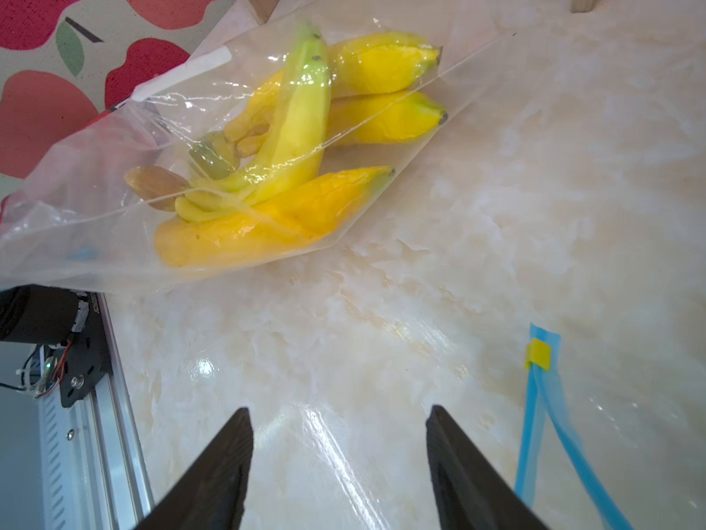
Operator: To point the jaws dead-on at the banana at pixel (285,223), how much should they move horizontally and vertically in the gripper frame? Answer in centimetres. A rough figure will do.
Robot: left by 3 centimetres and up by 2 centimetres
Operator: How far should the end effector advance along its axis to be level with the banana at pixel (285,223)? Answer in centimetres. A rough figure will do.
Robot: 11 centimetres
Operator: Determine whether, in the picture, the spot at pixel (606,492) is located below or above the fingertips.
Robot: below
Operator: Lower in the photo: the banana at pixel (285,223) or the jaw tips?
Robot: the jaw tips
